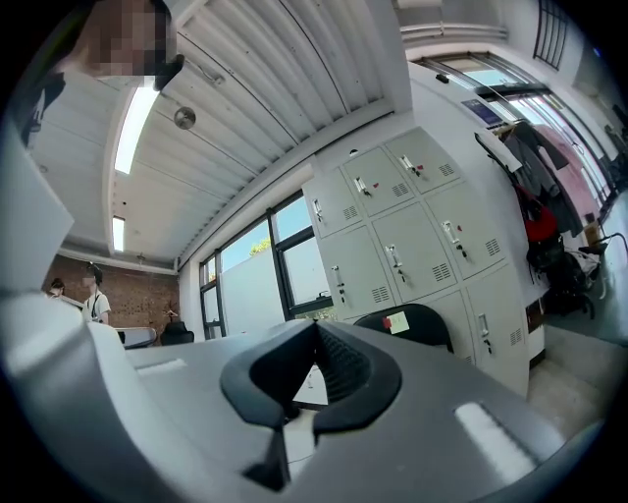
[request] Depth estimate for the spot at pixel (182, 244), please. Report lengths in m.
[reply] 2.66 m.
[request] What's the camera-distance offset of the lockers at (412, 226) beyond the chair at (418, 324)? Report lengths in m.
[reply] 0.14 m.
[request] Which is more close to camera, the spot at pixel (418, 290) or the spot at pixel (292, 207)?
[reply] The spot at pixel (418, 290).
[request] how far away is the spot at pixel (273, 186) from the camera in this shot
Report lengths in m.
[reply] 1.84 m.
